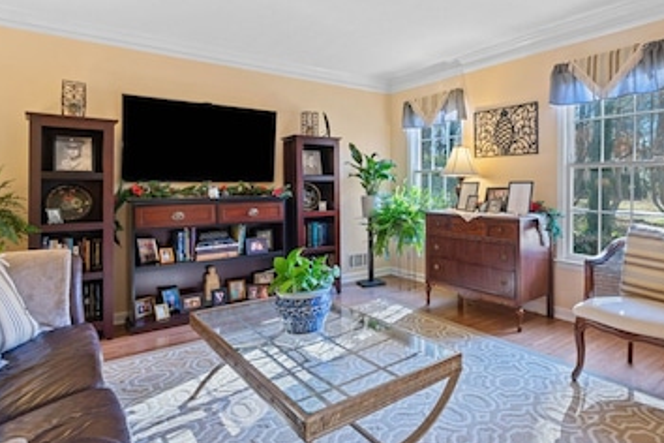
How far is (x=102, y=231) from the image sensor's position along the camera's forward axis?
12.7ft

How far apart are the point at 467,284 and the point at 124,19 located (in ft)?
11.6

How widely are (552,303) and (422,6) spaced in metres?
2.66

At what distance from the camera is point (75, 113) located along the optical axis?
3.95 m

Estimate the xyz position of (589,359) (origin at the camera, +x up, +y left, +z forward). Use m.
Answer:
(-0.92, -1.71, 2.51)

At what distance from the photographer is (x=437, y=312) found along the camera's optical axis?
3746 millimetres

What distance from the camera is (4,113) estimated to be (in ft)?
12.5

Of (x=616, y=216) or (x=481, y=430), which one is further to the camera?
(x=616, y=216)

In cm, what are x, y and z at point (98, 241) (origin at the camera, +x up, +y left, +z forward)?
(-11, 169, 386)

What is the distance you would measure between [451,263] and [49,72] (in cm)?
362

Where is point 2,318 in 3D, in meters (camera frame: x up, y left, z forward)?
(-0.38, 1.29, 2.22)

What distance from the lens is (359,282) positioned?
4.97m

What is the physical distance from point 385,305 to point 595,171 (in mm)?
2252

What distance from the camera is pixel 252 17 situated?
3.46 meters

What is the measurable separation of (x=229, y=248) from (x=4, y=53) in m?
2.19

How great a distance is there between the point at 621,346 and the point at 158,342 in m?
3.39

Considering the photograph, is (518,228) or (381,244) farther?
(381,244)

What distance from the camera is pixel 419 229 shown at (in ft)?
14.8

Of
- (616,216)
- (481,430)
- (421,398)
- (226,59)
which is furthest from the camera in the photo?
(226,59)

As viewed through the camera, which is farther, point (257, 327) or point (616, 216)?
point (616, 216)

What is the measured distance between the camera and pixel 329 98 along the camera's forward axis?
4885 mm

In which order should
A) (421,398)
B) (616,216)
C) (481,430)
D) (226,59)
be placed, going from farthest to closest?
(226,59)
(616,216)
(421,398)
(481,430)

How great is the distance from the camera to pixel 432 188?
482 centimetres
